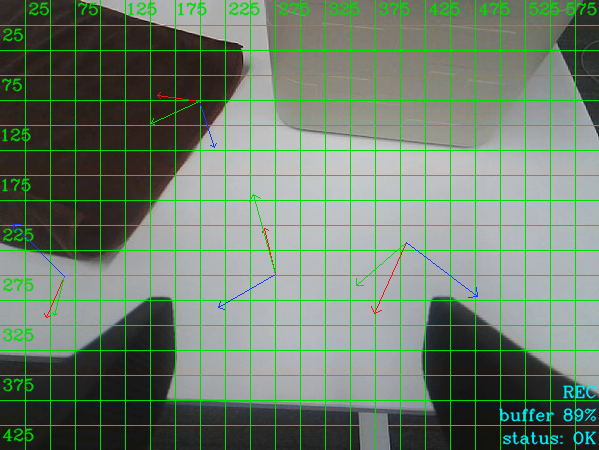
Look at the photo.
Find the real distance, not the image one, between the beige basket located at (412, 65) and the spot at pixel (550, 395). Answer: approximately 12.1 inches
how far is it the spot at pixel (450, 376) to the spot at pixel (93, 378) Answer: approximately 2.9 inches
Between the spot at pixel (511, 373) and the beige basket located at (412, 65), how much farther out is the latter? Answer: approximately 10.5 inches
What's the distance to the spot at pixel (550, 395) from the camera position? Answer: approximately 3.0 inches
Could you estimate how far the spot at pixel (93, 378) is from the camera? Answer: approximately 3.1 inches
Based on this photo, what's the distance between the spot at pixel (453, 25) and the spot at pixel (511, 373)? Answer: approximately 11.1 inches
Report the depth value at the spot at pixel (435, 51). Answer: approximately 13.1 inches
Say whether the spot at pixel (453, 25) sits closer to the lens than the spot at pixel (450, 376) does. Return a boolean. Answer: false
